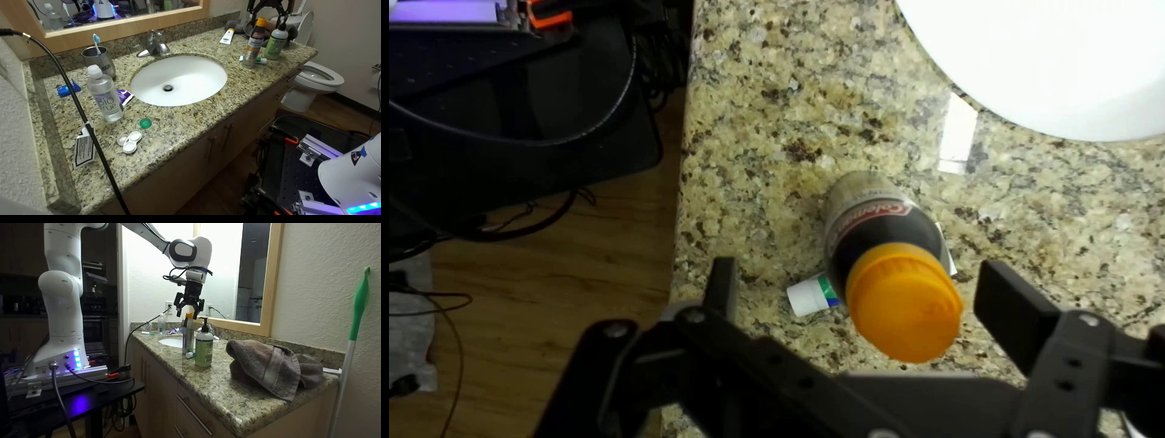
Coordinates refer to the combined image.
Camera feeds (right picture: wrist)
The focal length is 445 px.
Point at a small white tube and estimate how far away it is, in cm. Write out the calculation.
Location: (812, 294)
Edge pixels: (805, 279), (819, 311)
Span in pixels = sqrt((819 - 805)^2 + (311 - 279)^2) = 35 px
Physical span: about 2.4 cm
Distance = focal length * physical span / span in pixels = 445 * 2.4 / 35 = 30.5 cm
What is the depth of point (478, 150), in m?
0.467
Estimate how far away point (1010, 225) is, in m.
0.310
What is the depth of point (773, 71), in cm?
31.3
